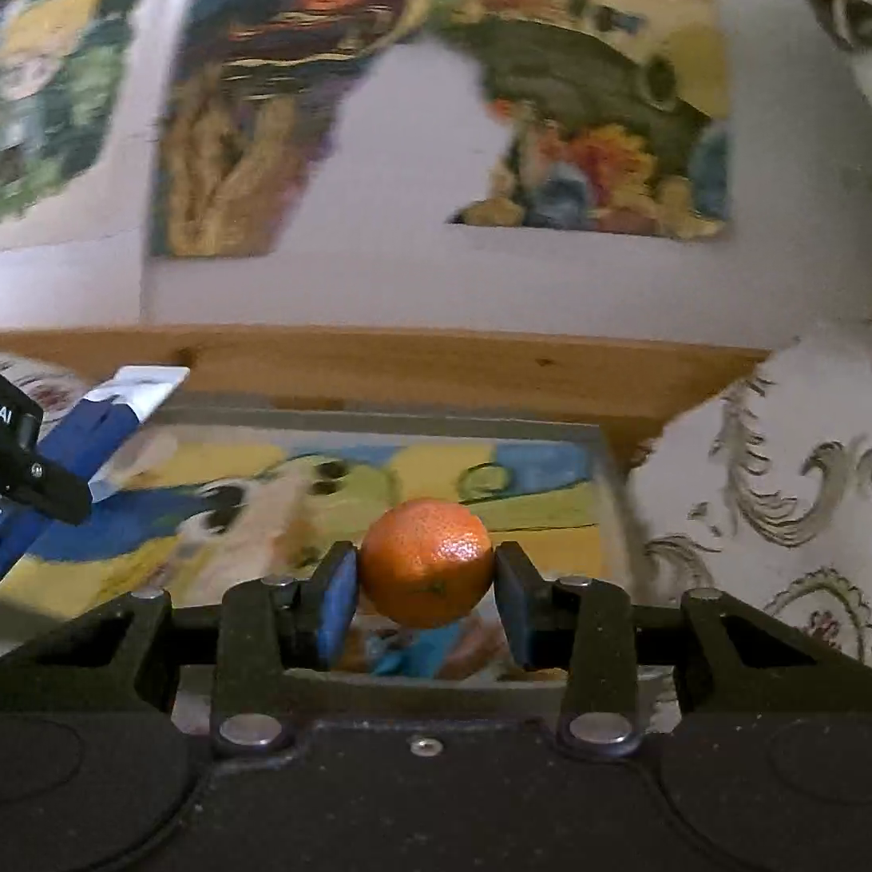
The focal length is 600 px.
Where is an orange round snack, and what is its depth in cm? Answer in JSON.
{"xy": [426, 560], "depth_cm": 12.9}
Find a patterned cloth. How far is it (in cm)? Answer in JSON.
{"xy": [852, 491], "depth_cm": 20.0}
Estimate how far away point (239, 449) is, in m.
0.437
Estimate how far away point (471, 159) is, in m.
0.461
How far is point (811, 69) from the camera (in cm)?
39.4
